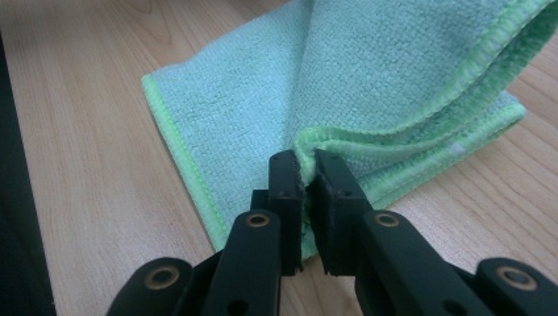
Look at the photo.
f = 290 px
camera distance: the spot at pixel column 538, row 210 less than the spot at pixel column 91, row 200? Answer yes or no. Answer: yes
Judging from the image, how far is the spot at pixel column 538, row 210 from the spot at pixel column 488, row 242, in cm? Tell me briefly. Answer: About 2.3 cm apart.
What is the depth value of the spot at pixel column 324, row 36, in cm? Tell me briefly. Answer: About 12.2 cm from the camera.
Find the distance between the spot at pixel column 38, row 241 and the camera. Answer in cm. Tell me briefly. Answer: About 13.1 cm from the camera.
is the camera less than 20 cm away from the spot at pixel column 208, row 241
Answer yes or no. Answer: yes
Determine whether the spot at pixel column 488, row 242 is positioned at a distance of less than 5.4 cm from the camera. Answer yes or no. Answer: no
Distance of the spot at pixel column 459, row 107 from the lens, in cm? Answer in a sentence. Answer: I'd say 9.7 cm.
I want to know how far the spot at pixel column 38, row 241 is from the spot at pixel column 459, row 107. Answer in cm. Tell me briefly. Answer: ~18.4 cm
